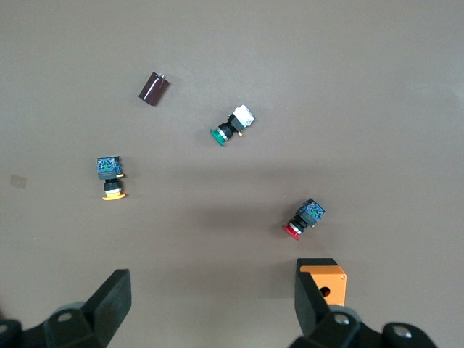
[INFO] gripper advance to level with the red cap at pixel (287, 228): 36.1 centimetres.
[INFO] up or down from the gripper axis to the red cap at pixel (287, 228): Down.
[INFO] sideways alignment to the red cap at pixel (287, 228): Right 11.6 centimetres.
